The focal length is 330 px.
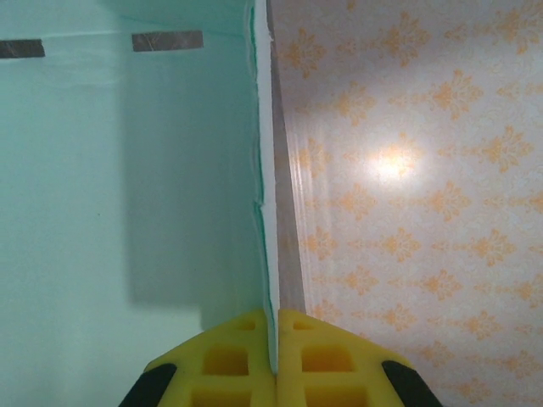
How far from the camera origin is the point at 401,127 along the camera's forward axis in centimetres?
43.7

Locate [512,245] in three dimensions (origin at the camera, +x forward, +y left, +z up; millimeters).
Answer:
(458, -331, -62)

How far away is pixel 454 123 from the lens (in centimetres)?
41.9

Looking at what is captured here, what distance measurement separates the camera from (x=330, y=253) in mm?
542

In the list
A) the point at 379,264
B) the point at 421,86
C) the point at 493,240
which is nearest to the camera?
the point at 421,86

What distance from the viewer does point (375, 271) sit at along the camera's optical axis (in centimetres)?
53.3

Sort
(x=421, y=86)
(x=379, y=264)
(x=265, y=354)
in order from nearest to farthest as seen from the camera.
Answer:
(x=265, y=354) → (x=421, y=86) → (x=379, y=264)

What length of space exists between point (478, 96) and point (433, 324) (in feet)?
1.184

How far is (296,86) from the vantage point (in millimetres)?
451

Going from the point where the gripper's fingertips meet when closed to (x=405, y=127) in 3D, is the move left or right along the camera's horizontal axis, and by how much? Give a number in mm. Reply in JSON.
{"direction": "right", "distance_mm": 171}

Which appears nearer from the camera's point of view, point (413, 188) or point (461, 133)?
point (461, 133)

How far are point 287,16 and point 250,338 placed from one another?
1.433 feet

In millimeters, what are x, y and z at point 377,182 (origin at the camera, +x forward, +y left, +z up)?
(475, -148, 26)

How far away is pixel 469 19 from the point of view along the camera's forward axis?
373 millimetres

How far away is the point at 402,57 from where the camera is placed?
1.328 ft

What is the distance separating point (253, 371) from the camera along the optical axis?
6.7 cm

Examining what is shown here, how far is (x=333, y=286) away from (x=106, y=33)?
0.520 meters

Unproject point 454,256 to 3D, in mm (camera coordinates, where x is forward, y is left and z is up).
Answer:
(487, -266, -83)

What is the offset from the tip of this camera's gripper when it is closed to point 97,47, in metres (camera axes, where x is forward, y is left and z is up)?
(0.023, 0.063, 0.089)

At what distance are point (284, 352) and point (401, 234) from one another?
18.46 inches

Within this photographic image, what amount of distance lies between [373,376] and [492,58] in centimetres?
44.5

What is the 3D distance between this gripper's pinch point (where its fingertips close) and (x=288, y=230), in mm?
402

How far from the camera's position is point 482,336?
20.73 inches

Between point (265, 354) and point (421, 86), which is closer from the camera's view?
point (265, 354)

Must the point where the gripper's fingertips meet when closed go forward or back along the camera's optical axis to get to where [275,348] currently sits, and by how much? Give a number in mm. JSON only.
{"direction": "back", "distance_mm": 25}

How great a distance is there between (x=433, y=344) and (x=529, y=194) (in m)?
0.291

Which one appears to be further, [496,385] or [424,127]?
[496,385]
